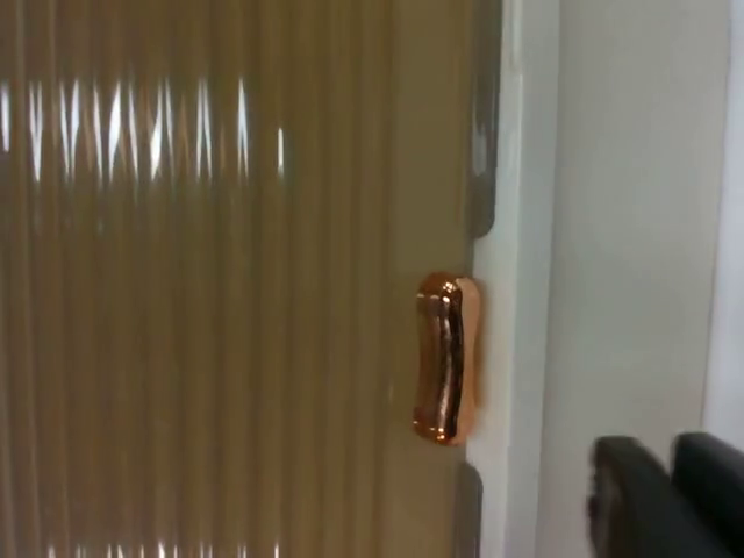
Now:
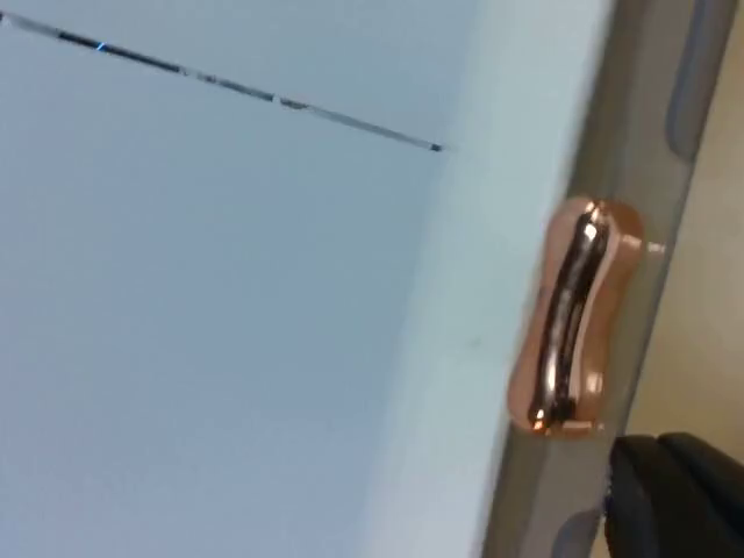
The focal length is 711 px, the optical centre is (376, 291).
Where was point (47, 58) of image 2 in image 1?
out of view
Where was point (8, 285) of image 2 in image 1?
out of view
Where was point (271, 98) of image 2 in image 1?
out of view
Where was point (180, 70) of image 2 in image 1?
out of view
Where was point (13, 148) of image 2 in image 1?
out of view
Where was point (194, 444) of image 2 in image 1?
out of view
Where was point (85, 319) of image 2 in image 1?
out of view
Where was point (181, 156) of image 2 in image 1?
out of view
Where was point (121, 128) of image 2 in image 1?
out of view
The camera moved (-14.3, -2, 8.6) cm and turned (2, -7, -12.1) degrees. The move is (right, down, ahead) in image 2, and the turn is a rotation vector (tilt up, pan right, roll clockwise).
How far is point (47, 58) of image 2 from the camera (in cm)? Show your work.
Match in image 1: out of view, so can't triangulate
Depth by eye ≈ 26.1 cm
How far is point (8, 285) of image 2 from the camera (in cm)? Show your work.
Match in image 1: out of view, so can't triangulate
Depth by eye ≈ 29.6 cm
